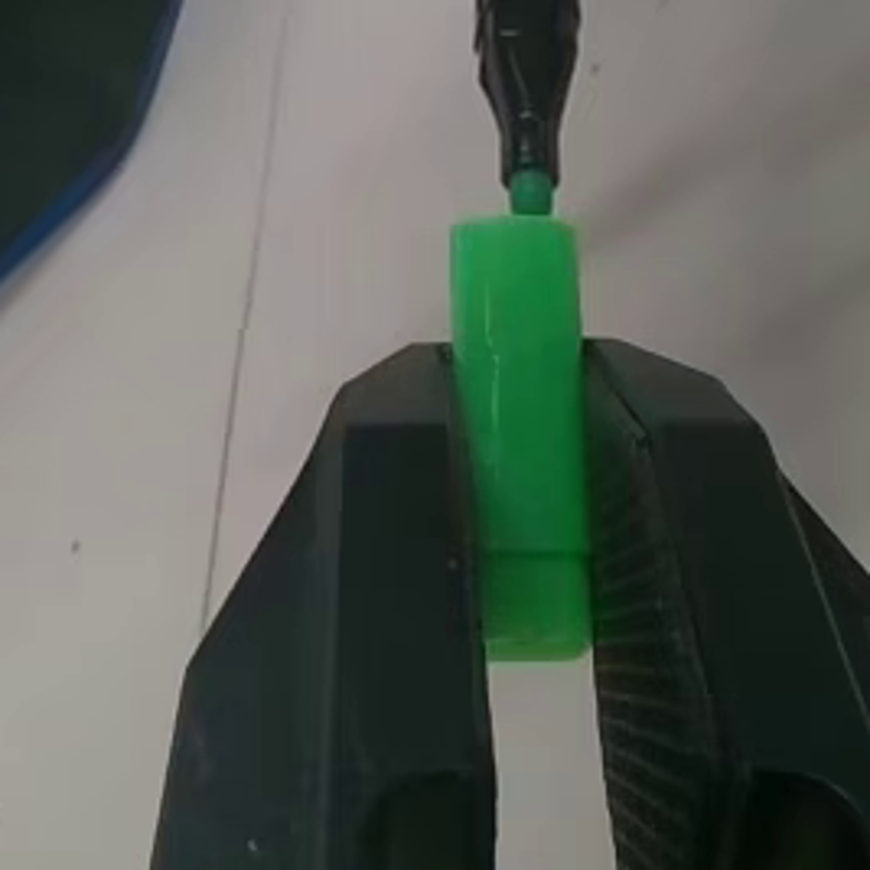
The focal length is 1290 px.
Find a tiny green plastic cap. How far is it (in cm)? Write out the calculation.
Pixel: (513, 262)
Edge pixels: (513, 216), (528, 659)
Apparent size = √((528 − 513)² + (659 − 216)²) = 443 px
True size ≈ 3.2 cm
Distance from the camera = focal length × true size ÷ apparent size = 1290 × 3.2 ÷ 443 = 9.3 cm
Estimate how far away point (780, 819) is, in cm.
6.0
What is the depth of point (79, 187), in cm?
51.4
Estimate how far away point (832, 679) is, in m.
0.06
